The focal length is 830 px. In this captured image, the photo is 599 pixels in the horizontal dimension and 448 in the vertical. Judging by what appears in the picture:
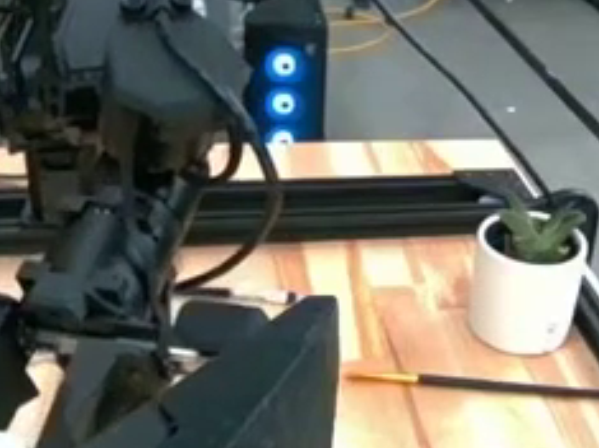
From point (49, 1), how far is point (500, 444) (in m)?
0.356

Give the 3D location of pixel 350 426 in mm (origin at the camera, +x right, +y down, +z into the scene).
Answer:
(33, 122, 505)

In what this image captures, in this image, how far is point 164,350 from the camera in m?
0.391

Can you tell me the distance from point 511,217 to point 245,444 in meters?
0.509

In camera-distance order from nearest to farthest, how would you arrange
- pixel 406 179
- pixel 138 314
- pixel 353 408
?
1. pixel 138 314
2. pixel 353 408
3. pixel 406 179

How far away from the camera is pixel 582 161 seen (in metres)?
2.713

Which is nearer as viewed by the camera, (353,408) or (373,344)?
(353,408)

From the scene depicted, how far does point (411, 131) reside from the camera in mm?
2826

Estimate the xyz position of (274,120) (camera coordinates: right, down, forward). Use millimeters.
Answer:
(-60, -293, 2385)

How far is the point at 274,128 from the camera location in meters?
2.395

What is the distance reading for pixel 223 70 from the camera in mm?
415

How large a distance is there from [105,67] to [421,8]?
391.3cm

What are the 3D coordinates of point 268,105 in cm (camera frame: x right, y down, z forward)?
(-7.4, -33.3, 236.2)

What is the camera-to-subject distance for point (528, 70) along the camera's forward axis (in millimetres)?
3452

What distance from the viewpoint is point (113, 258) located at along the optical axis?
1.352ft

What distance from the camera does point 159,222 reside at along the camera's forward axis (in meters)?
0.435

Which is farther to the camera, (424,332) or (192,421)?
(424,332)

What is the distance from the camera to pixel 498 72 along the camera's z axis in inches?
133.56

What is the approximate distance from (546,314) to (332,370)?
0.473 meters

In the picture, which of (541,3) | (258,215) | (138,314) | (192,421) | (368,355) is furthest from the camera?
(541,3)

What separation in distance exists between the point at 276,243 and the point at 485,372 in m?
0.214

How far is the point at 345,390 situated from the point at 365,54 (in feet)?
10.004
